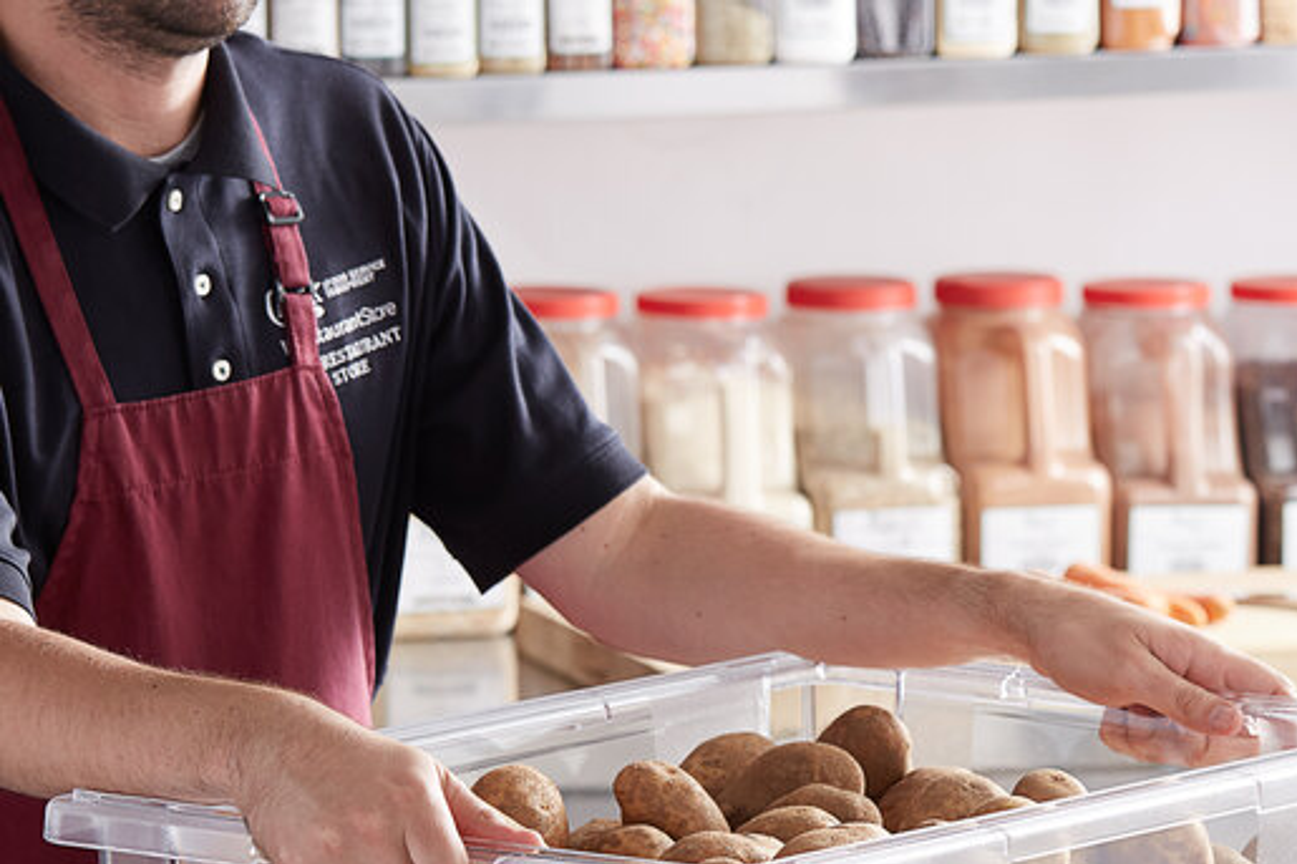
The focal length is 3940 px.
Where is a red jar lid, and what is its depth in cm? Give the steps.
Pixel: (998, 290)
Endpoints: (935, 290), (1064, 290)
Apparent size = 1064 - 935 = 129 px
Actual size ~ 12.3 cm
Depth = focal length * actual size / apparent size = 3940 * 12.3 / 129 = 375.7 cm
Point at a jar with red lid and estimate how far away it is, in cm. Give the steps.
Pixel: (1018, 424)
Endpoints: (988, 273), (1051, 570)
Apparent size = sqrt((1051 - 988)**2 + (570 - 273)**2) = 304 px
Actual size ~ 29.2 cm
Depth = focal length * actual size / apparent size = 3940 * 29.2 / 304 = 378.4 cm
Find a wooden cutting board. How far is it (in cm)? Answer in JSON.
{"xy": [1255, 628], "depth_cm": 345.3}
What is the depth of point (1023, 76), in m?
3.62
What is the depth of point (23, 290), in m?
2.44
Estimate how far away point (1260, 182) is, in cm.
409.2
